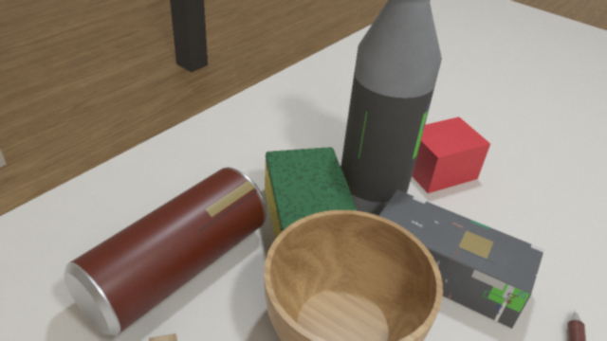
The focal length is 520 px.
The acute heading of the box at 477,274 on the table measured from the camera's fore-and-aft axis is 63 deg.
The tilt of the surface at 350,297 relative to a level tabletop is 0 deg.
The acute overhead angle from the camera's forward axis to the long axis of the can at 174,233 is 37 deg.
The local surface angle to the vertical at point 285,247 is 3 deg.
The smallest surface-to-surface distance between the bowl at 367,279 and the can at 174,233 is 4 centimetres.
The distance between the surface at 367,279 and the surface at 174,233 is 14 centimetres.
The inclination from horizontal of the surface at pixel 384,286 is 57 deg.
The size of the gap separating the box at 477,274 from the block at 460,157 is 5 centimetres.
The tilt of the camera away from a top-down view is 50 deg.
